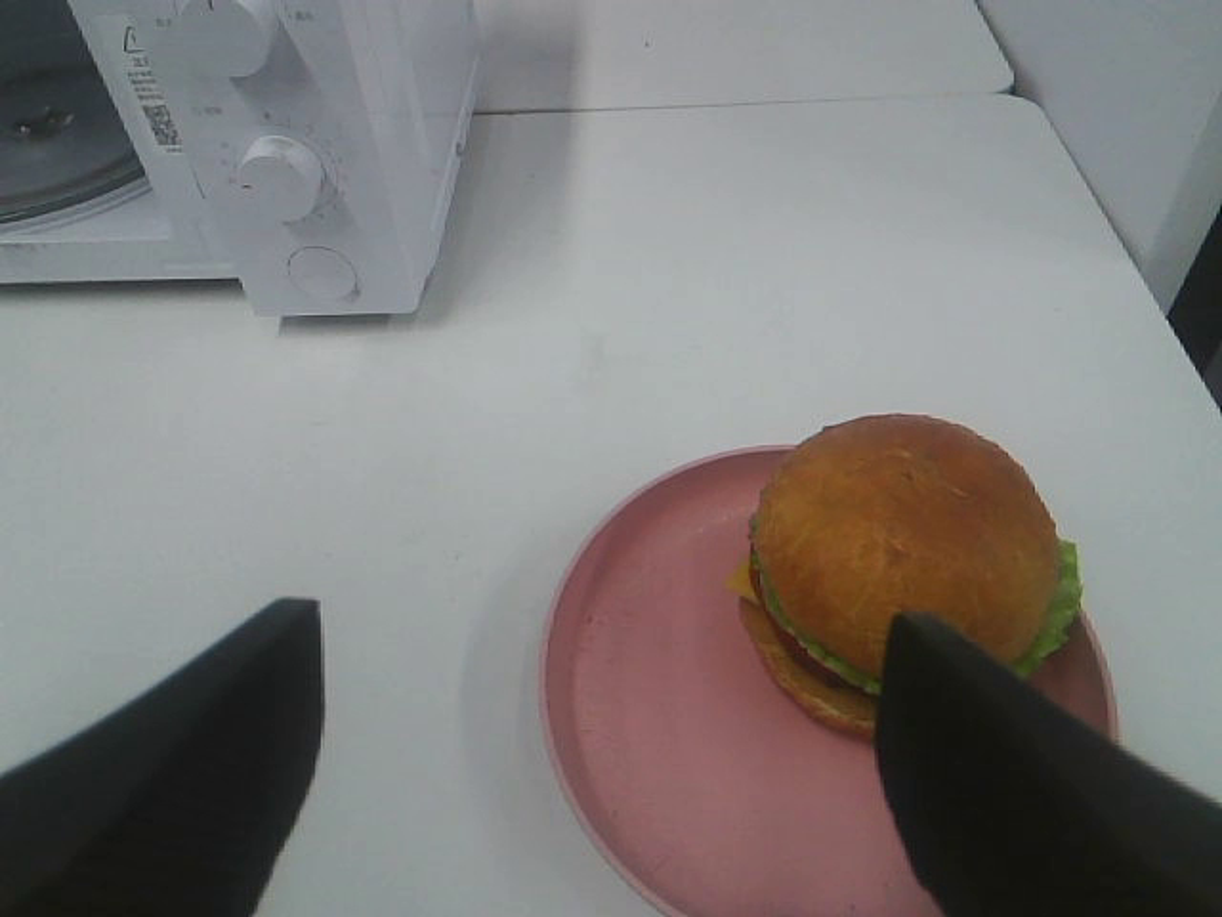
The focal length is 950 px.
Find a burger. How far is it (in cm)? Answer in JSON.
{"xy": [892, 514], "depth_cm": 30.3}
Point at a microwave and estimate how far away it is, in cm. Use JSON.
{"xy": [270, 144], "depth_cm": 44.5}
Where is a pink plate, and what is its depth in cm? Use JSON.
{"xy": [732, 807], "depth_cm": 33.5}
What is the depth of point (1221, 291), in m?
0.48
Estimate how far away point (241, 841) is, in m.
0.09
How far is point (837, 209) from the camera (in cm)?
57.5
